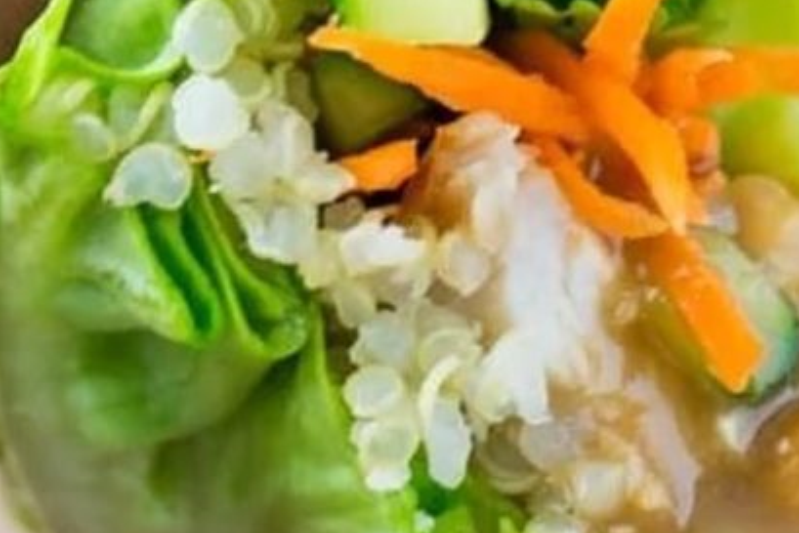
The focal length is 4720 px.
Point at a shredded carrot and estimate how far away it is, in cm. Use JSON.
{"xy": [462, 81], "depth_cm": 22.3}
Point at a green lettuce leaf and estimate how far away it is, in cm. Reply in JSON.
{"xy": [252, 360], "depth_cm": 22.5}
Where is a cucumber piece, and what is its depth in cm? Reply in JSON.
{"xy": [755, 309], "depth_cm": 22.9}
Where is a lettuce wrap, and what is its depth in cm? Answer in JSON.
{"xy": [506, 295], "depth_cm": 22.5}
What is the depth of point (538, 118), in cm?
22.6
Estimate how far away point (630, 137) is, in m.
0.226
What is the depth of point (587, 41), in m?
0.228
